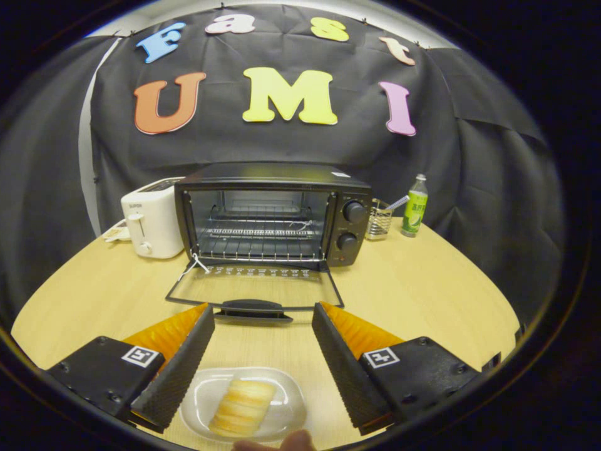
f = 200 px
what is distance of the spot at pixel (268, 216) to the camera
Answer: approx. 50.6 centimeters
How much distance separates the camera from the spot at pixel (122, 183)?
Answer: approx. 54.3 centimeters
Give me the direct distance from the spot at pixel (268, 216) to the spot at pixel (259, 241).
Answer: approx. 11.8 centimeters
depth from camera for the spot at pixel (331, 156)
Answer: approx. 68.0 centimeters
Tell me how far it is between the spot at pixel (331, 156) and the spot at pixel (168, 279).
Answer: approx. 65.3 centimeters
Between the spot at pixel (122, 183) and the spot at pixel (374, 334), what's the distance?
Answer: approx. 90.4 centimeters
